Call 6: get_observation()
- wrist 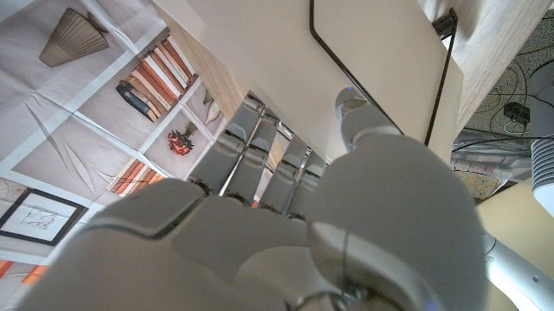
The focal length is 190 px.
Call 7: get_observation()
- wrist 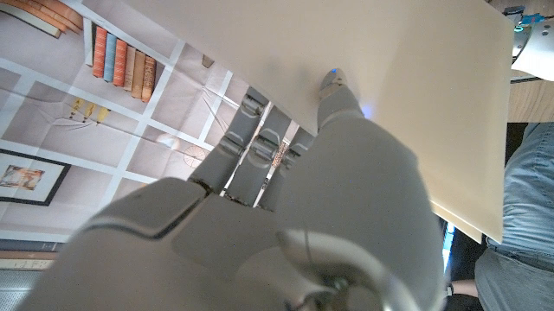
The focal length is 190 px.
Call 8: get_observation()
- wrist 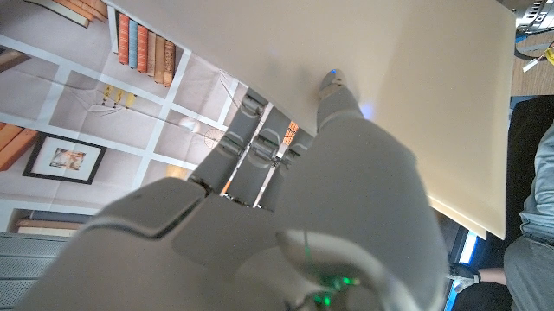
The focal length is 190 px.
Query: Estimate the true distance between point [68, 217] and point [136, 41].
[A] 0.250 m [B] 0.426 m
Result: [B]
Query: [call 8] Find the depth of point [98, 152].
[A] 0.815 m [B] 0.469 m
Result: [B]
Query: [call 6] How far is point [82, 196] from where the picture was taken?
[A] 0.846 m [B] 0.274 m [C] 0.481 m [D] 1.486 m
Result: [C]
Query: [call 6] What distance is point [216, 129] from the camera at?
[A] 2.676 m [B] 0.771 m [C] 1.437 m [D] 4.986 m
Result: [B]
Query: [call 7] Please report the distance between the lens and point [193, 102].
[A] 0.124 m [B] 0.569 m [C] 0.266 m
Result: [B]
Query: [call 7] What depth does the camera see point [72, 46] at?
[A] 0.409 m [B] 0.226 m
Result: [A]
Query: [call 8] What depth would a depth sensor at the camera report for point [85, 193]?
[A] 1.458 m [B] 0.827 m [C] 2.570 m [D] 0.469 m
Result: [D]
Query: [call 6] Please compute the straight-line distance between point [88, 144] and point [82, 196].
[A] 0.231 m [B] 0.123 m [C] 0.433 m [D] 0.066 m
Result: [B]
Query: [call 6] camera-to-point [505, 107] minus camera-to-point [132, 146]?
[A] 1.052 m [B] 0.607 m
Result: [B]
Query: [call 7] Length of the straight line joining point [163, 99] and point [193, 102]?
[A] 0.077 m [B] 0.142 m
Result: [A]
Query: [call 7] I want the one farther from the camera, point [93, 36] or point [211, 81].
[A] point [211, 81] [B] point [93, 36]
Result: [A]
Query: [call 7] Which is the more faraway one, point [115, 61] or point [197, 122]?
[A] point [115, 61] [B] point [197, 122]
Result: [B]
